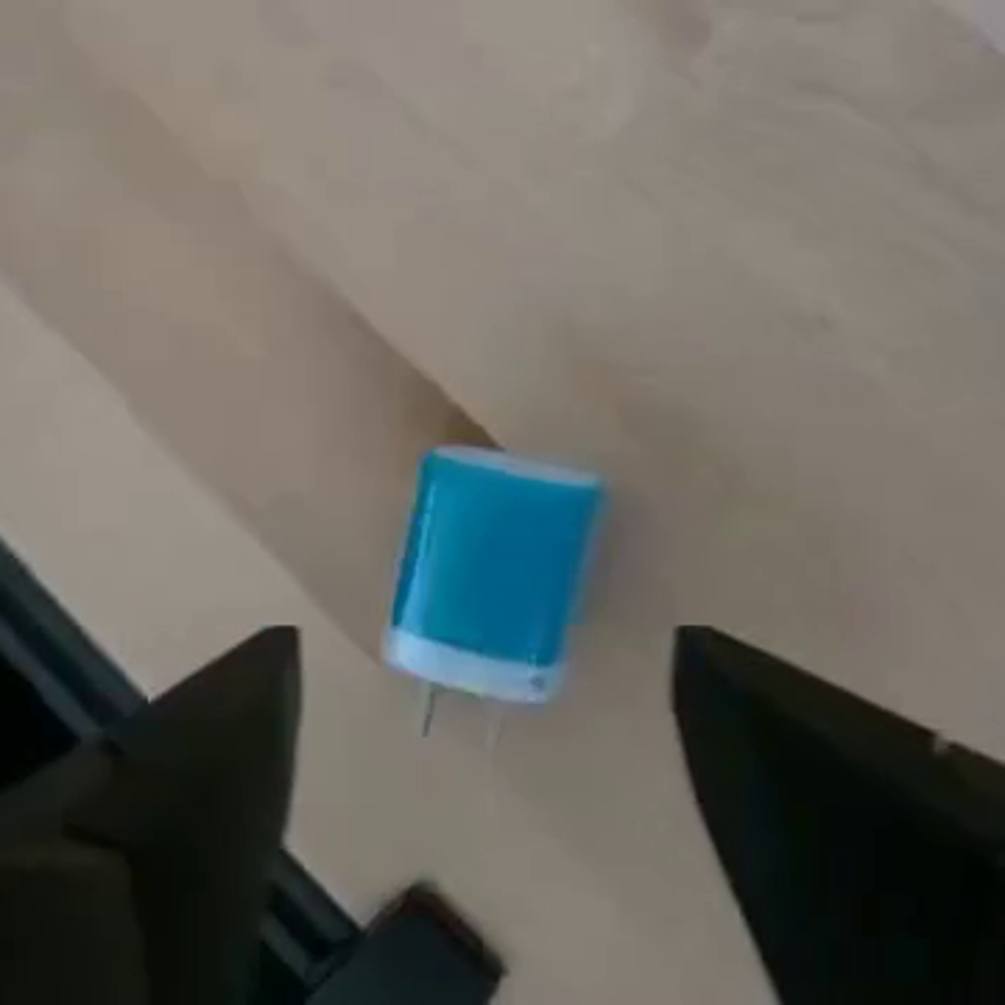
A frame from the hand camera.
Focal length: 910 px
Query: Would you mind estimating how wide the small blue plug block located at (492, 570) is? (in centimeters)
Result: Approx. 2.8 centimeters.
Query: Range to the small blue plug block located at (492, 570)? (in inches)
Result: Approx. 5.4 inches.
